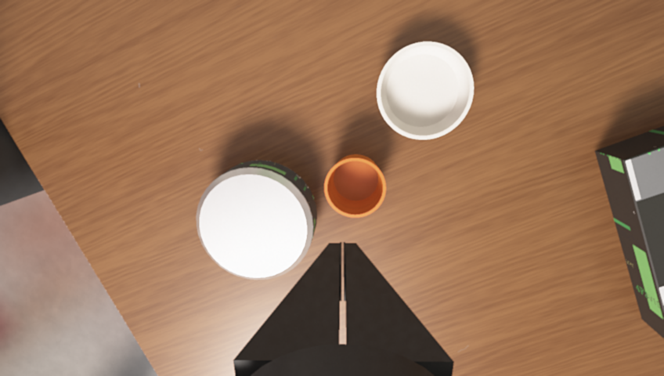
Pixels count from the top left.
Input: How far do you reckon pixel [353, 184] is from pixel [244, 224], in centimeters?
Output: 8.5
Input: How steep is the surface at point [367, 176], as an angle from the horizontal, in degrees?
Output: 0
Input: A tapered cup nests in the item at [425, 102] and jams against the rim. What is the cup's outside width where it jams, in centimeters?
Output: 5.9
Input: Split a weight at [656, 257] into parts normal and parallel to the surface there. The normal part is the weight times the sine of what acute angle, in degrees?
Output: 90
